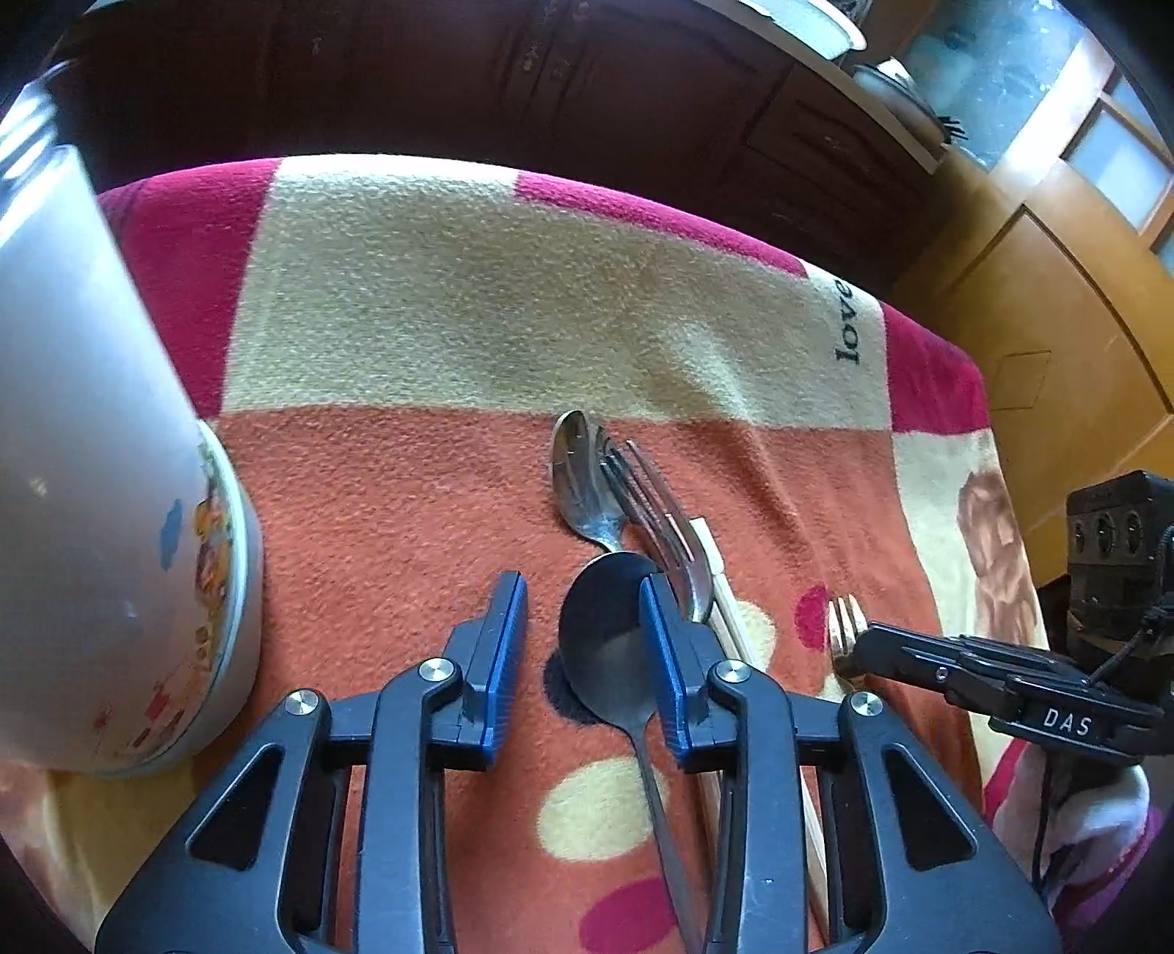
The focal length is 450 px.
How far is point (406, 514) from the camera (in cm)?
12.6
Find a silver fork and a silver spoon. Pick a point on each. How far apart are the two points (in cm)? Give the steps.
Silver fork: pixel (642, 492), depth ~ 14.7 cm
Silver spoon: pixel (588, 508), depth ~ 14.5 cm
Offset in the image plane ~ 1.8 cm
Depth offset = 14.7 - 14.5 = 0.2 cm
Total distance = sqrt(offset in the image plane**2 + depth offset**2) = sqrt(1.8**2 + 0.2**2) = 1.8 cm
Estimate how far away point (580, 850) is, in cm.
9.4
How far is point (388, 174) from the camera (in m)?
0.127
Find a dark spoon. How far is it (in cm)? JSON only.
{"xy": [601, 643], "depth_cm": 12.1}
